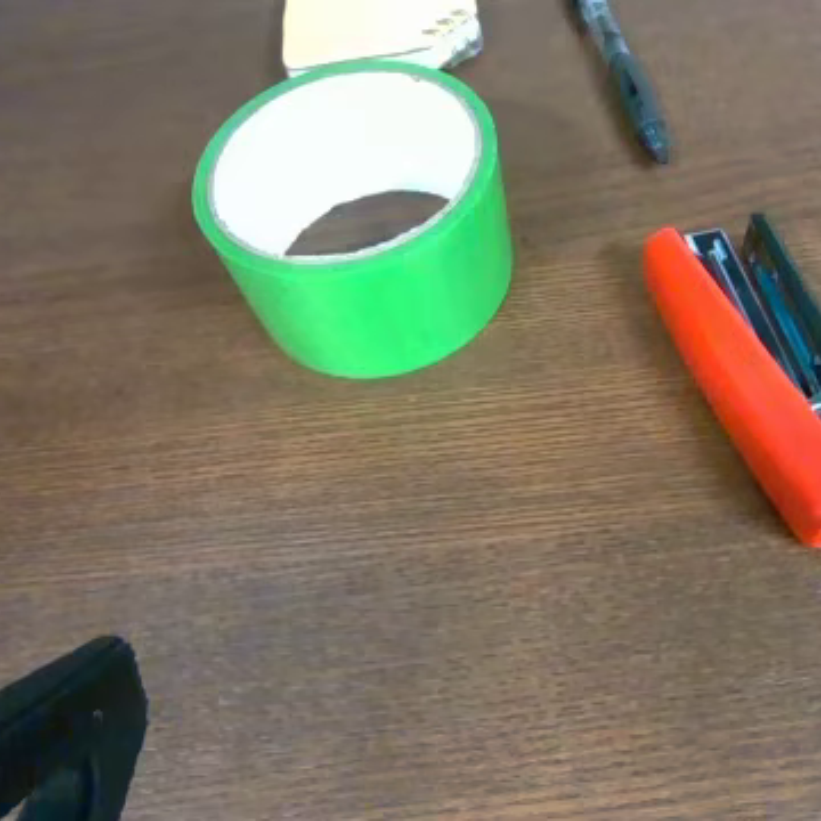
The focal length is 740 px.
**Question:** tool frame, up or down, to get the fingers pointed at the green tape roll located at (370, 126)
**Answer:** In the gripper's frame, pointing straight at the green tape roll located at (370, 126) requires the gripper to move up.

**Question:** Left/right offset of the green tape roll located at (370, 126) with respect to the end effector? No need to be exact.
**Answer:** 5 centimetres left to line up with the green tape roll located at (370, 126).

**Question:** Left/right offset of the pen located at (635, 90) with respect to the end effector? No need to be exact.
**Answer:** 5 centimetres right to line up with the pen located at (635, 90).

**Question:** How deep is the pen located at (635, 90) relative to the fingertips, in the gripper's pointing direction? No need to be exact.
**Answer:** 23 centimetres.

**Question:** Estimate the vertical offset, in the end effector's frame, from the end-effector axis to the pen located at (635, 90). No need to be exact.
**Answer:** The up/down offset of the pen located at (635, 90) from the tool axis, in the gripper frame, is 6 centimetres up.

